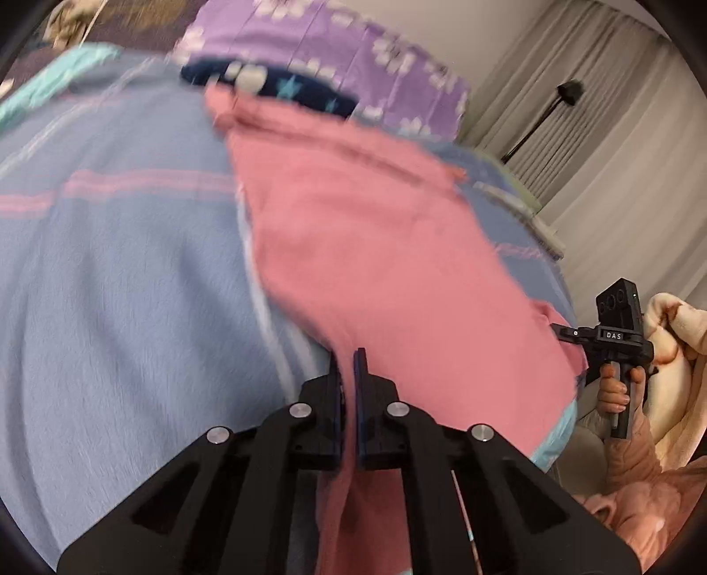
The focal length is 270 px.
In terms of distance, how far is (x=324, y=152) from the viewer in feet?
0.93

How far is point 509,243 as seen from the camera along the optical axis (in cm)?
44.4

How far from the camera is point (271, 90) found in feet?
1.33

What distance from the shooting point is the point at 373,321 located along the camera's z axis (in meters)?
0.15

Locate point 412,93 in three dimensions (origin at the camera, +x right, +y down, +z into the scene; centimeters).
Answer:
(30.9, -96.4, 107.5)

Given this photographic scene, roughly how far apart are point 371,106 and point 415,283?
116.2 centimetres

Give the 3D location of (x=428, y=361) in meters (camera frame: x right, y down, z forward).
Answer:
(0.047, 0.044, 0.155)

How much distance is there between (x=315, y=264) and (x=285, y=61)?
109.4cm

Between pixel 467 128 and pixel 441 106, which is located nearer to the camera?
pixel 441 106

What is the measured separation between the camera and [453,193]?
1.406ft

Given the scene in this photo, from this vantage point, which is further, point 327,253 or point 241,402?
point 327,253

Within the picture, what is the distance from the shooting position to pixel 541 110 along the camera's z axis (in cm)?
102.4

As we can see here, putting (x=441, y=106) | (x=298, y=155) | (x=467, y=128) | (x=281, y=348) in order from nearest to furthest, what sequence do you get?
(x=281, y=348)
(x=298, y=155)
(x=441, y=106)
(x=467, y=128)

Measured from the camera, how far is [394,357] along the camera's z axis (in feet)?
0.47

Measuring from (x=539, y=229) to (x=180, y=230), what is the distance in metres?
0.74

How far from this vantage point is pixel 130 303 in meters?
0.10

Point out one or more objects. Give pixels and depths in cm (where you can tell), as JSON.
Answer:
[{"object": "pink cloth", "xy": [376, 247], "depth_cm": 20.6}, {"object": "bed", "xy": [115, 283]}, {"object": "purple pillow", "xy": [335, 66], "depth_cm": 87.1}]

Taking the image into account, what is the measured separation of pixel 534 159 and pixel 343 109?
4.193ft
